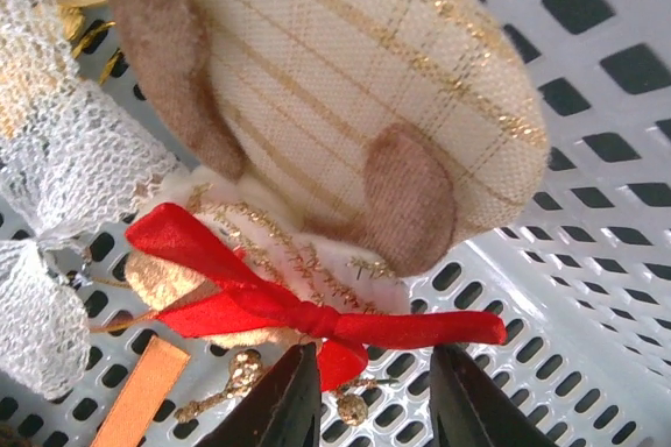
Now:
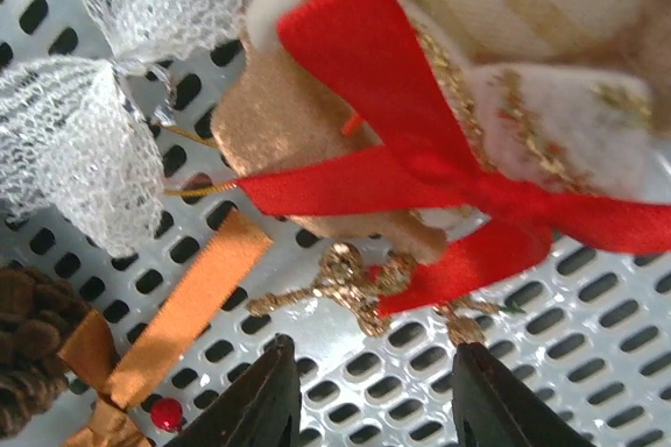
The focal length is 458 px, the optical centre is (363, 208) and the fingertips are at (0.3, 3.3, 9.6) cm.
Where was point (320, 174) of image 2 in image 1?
[211, 306]
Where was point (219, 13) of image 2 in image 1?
[120, 196]
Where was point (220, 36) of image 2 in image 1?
[122, 213]
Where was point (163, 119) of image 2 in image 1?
[82, 282]
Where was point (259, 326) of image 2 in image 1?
[189, 430]
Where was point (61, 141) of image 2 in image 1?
out of view
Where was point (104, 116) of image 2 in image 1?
[32, 283]
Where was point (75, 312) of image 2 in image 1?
out of view
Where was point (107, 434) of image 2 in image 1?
out of view
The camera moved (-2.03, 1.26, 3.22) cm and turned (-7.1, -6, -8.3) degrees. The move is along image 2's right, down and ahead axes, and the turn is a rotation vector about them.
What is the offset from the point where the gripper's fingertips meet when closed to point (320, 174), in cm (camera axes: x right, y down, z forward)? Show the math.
Match in image 1: (211, 306)
Lens distortion: small
Without the rotation = (211, 306) rotated by (7.1, 6, 8.3) degrees = (257, 228)
Disparity in x = 257 − 320 = -63 px
Pixels from centre = 257 − 363 = -106 px
Depth = (focal length × move right − pixels from centre × move ahead) / disparity = (458 × (-2.03) − (-106) × 3.22) / (-63) = (-929.74 − (-341.32)) / (-63) = -588.42 / (-63) = 9.3 cm
Right of the camera = (x − centre x) × depth / focal length = (320 − 363) × 9.3 / 458 = -0.9 cm
Down from the camera = (y − centre y) × depth / focal length = (174 − 208) × 9.3 / 458 = -0.7 cm
Offset = (right, down, depth) − fingertips = (-0.9, -0.7, 9.3) − (0.3, 3.3, 9.6) = (-1.2, -4.0, -0.3) cm
If I closed now, would that point be between the fingertips? no
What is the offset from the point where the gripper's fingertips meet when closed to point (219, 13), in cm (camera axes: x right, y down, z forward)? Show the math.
Match in image 1: (120, 196)
Lens distortion: small
Without the rotation = (120, 196) rotated by (7.1, 6, 8.3) degrees = (183, 110)
Disparity in y = 110 − 13 = 97 px
Pixels from centre = 110 − 208 = -98 px
Depth = (focal length × move down − pixels from centre × move ahead) / disparity = (458 × 1.26 − (-98) × 3.22) / 97 = (577.08 − (-315.56)) / 97 = 892.64 / 97 = 9.2 cm
Right of the camera = (x − centre x) × depth / focal length = (219 − 363) × 9.2 / 458 = -2.9 cm
Down from the camera = (y − centre y) × depth / focal length = (13 − 208) × 9.2 / 458 = -3.9 cm
Offset = (right, down, depth) − fingertips = (-2.9, -3.9, 9.2) − (0.3, 3.3, 9.6) = (-3.2, -7.2, -0.4) cm
If I closed now, would that point be between the fingertips? no
